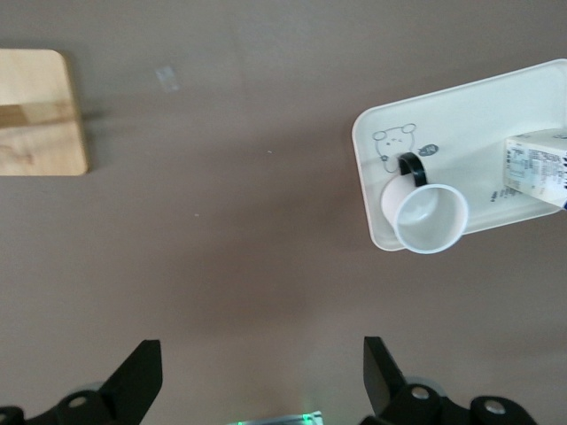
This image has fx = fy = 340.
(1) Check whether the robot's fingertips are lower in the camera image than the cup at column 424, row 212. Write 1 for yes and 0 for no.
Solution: 1
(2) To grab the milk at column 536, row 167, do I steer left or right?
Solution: Right
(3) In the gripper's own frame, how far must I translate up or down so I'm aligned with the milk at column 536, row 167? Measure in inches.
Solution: Up: 3.9 in
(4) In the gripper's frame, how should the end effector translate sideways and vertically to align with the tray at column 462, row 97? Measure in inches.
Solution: Right: 9.6 in; up: 7.7 in
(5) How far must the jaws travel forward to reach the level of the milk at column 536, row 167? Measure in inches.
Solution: 10.9 in
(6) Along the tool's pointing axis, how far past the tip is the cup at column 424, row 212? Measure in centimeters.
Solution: 35.7 cm
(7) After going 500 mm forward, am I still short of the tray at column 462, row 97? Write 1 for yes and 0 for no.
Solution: 0
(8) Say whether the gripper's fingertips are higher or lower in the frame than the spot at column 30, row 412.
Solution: Higher
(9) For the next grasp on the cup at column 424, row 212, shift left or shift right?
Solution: Right
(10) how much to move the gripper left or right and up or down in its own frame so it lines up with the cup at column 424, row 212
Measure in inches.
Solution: Right: 8.6 in; up: 1.4 in
